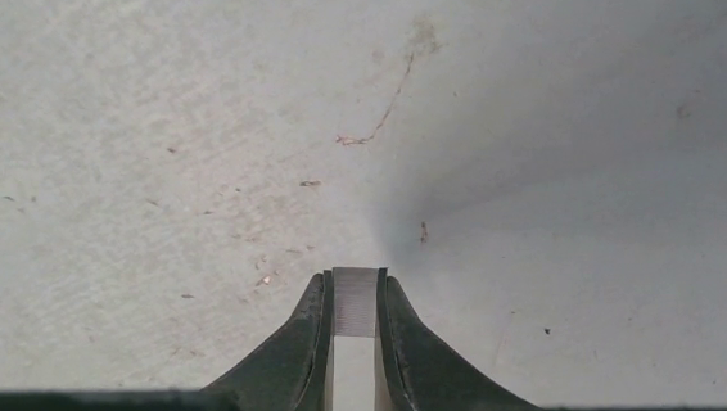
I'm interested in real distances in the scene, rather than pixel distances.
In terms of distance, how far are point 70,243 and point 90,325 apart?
35 millimetres

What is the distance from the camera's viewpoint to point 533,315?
17.7 cm

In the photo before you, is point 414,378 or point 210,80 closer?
point 414,378

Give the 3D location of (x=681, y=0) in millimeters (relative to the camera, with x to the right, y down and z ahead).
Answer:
(76, -49, 133)

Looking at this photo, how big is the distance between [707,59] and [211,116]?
0.131 meters

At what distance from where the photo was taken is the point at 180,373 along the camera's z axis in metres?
0.206

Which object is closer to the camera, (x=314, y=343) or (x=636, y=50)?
(x=314, y=343)

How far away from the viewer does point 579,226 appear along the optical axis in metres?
0.162

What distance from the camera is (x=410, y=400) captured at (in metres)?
0.071

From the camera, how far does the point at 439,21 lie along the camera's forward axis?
0.463 ft

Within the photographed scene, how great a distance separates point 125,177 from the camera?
171mm

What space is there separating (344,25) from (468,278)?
0.275ft

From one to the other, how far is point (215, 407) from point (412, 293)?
0.475ft

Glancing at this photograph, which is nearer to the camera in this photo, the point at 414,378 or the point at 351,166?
the point at 414,378

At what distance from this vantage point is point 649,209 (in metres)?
0.157

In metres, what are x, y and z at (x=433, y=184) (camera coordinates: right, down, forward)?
(0.020, -0.006, 0.161)

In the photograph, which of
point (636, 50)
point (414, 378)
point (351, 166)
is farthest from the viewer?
point (351, 166)

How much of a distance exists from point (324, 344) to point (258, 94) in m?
0.083

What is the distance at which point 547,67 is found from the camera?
0.143 m

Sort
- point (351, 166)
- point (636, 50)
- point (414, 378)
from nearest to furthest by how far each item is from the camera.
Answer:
point (414, 378) < point (636, 50) < point (351, 166)

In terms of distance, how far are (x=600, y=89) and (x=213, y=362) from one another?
15.6 cm

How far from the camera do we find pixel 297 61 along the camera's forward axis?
0.491ft

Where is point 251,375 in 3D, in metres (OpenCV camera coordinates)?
(-0.017, 0.025, 0.081)
